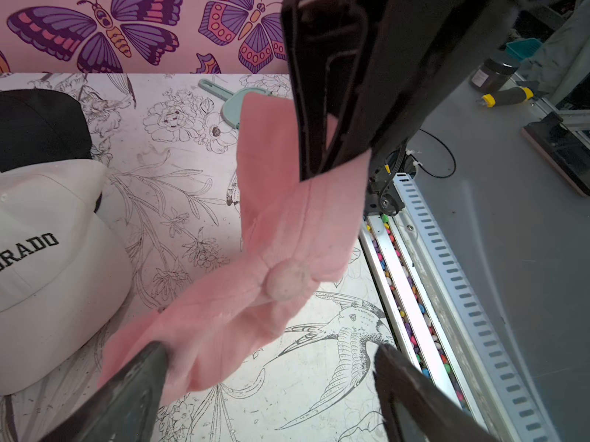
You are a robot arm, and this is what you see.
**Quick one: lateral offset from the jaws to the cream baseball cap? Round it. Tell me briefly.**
For the cream baseball cap: 25 cm to the left.

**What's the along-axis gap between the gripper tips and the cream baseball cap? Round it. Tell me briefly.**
About 15 cm, forward only.

